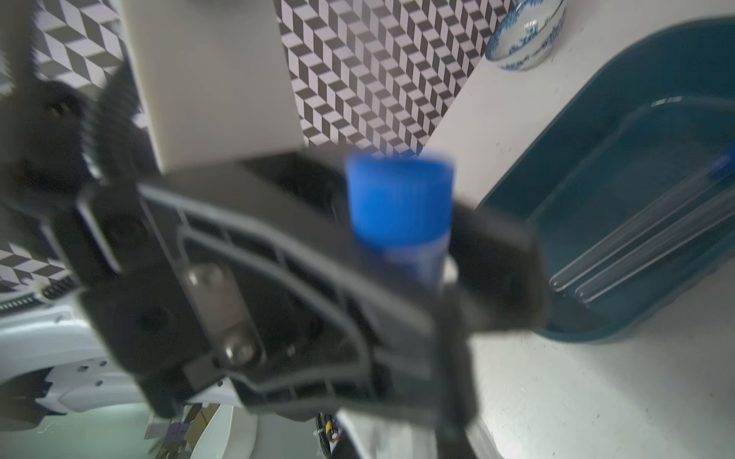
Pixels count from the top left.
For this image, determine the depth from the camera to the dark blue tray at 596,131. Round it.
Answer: 10 in.
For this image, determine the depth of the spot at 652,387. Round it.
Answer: 7 in.
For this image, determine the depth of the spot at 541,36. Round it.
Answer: 15 in.
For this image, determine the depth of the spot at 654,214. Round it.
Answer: 9 in.
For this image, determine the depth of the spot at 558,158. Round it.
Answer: 11 in.
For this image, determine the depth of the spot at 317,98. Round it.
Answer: 19 in.
